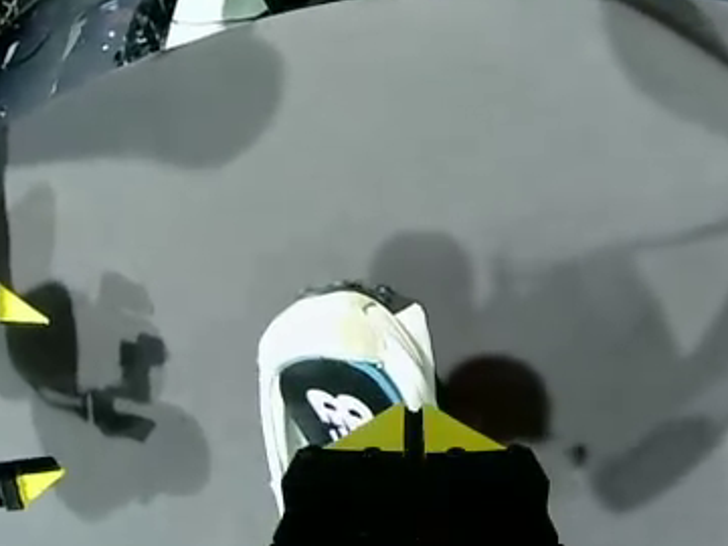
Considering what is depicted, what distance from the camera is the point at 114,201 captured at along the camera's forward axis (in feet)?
1.121

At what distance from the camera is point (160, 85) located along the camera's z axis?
0.352 metres

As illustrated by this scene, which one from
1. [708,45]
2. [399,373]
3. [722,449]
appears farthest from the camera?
[708,45]

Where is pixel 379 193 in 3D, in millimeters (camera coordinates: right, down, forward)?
(10, -56, 297)

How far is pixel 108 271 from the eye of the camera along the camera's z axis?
333mm

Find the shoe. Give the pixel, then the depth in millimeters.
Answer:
(332, 371), 187 millimeters

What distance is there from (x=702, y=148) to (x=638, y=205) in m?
0.089

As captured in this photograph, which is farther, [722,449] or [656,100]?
[656,100]

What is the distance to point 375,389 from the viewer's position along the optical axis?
0.625 ft

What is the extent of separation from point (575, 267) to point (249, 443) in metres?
0.262

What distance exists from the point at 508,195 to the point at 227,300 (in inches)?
8.48

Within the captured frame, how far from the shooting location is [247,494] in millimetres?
284

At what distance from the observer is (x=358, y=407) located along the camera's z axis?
200 mm

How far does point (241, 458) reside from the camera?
0.947 ft

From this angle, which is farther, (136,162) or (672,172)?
(136,162)

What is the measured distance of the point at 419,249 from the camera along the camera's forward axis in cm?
28.6

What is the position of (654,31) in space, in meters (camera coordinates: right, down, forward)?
(0.252, -0.219, 0.273)

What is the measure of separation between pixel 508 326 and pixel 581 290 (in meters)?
0.057
